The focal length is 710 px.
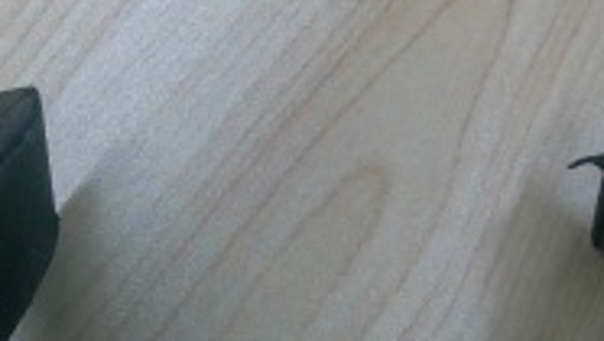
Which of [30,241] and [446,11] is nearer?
[30,241]

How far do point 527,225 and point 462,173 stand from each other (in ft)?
0.04

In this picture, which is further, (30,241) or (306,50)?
(306,50)

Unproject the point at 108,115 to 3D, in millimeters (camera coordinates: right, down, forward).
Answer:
(-30, -9, 108)

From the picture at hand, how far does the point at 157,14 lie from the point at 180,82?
0.01m

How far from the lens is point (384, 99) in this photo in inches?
4.38

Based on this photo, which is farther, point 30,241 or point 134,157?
point 134,157

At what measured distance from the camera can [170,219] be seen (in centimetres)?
10.2

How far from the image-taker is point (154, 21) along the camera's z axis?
11.5cm

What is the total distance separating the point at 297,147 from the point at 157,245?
2.5cm

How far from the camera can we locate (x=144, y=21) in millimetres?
115

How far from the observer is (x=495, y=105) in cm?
11.2

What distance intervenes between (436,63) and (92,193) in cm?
5.8

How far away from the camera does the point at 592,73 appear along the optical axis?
0.12 meters

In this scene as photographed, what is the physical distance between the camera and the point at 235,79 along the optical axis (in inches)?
4.39

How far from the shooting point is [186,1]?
11.7 centimetres

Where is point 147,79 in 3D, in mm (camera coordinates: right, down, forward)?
(-25, -15, 111)

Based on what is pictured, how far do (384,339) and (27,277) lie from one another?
4.7cm

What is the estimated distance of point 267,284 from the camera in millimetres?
100

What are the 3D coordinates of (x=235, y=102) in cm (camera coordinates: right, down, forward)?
(-1.1, -1.1, 11.0)
